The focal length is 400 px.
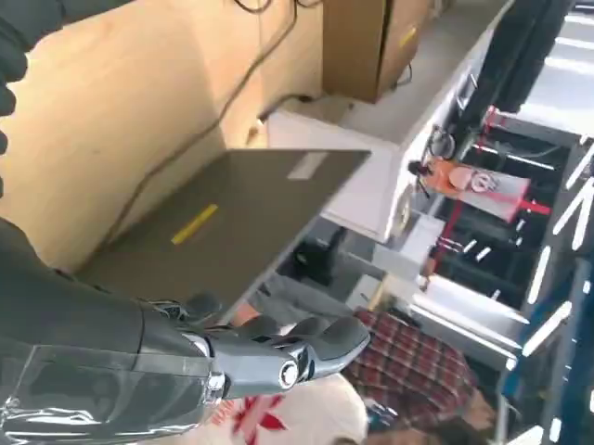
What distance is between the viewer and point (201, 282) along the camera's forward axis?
0.377 metres

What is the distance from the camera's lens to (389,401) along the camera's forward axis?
2.046 metres

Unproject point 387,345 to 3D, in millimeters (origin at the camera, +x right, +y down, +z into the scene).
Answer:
(475, 651, 2149)

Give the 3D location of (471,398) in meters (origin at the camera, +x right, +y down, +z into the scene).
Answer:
(0.853, 0.862, 2.001)

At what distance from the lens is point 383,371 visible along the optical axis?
2.061 meters

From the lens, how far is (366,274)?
293.1cm

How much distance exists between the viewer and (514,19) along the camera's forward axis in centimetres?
74.3

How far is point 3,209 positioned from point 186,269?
178 millimetres

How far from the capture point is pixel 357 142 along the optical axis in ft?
2.013

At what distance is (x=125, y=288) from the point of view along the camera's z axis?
1.350 ft

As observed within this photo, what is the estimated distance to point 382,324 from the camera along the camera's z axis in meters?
2.236

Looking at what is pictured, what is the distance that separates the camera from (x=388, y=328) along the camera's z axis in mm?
2215

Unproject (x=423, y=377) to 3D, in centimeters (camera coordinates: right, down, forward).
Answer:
(63.0, 77.8, 203.5)

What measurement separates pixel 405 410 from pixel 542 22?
182.9 centimetres
